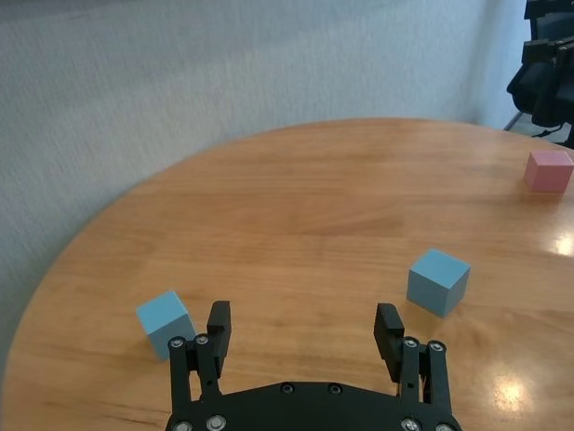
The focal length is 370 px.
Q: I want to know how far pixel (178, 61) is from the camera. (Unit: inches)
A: 19.5 inches.
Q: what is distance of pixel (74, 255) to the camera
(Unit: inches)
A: 14.7 inches.
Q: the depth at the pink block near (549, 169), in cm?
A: 35.0 centimeters.
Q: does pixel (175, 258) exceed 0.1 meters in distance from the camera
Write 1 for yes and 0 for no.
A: 1
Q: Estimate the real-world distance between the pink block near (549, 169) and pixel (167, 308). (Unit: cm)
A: 36.4 centimeters.
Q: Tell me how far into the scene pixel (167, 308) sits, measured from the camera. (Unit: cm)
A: 25.4 centimeters.
